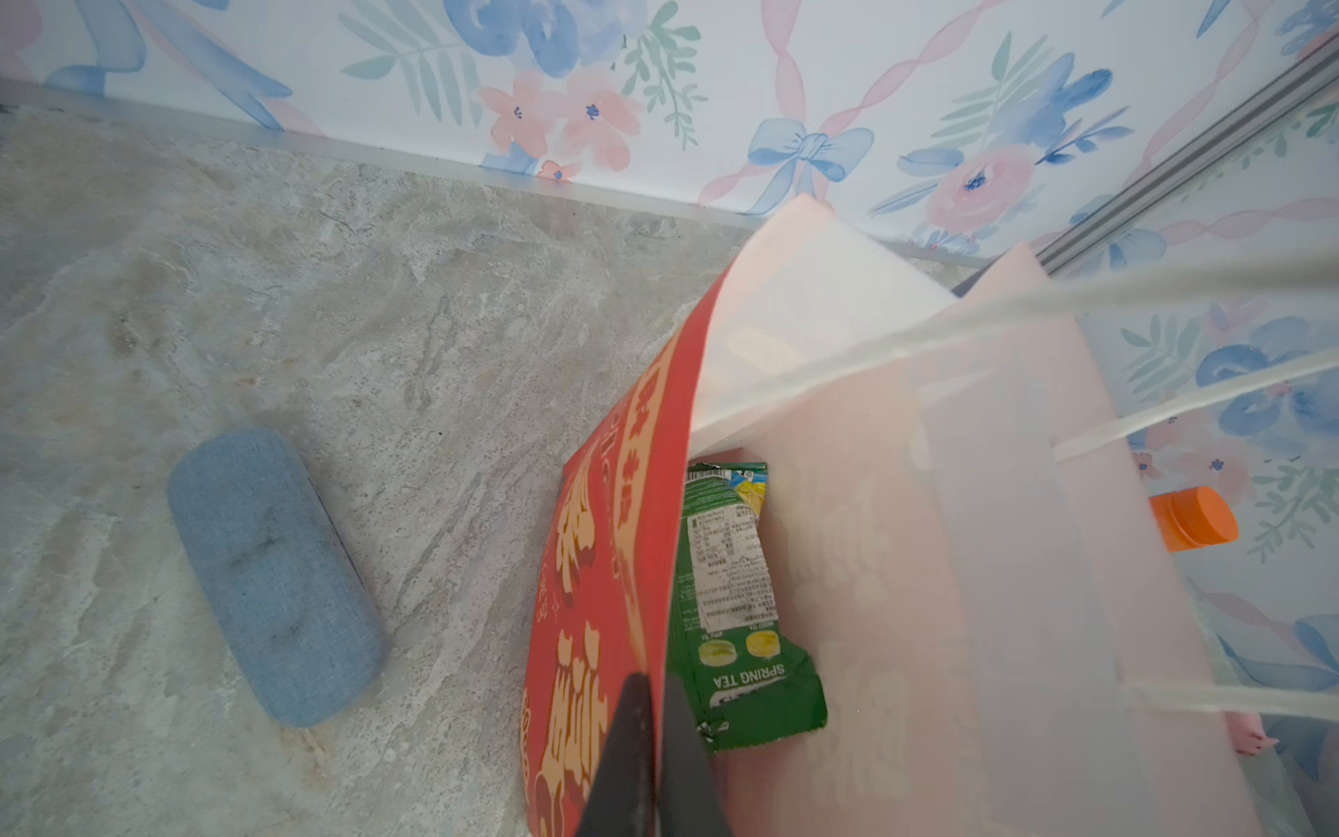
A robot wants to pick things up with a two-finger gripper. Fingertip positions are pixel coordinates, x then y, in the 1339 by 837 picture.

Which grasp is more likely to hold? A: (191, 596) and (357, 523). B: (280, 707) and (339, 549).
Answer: A

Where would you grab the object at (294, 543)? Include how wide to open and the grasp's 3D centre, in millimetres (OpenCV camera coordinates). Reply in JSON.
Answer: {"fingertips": [[199, 619], [363, 534]], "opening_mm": 82, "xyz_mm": [-213, 77, 269]}

